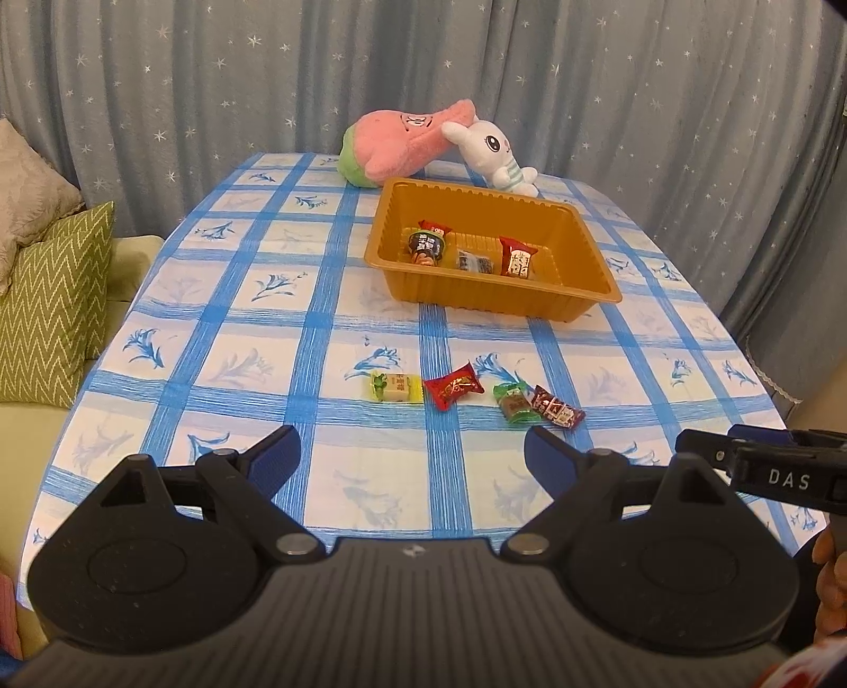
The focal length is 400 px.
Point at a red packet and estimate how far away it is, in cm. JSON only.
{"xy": [457, 383], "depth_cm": 33.3}
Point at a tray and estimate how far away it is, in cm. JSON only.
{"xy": [554, 287], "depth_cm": 37.9}
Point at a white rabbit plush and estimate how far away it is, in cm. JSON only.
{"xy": [483, 146], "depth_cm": 57.3}
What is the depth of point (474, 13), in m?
0.581
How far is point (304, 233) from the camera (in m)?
0.518
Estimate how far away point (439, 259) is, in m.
0.484
